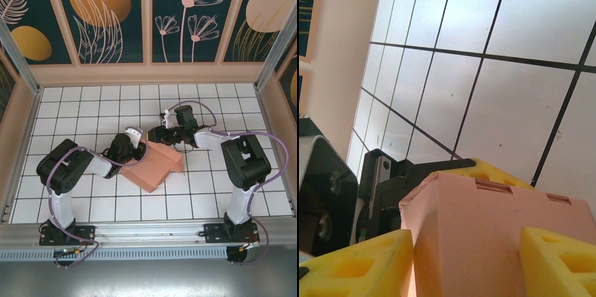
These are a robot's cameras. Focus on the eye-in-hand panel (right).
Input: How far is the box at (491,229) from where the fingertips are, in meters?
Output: ~0.011 meters
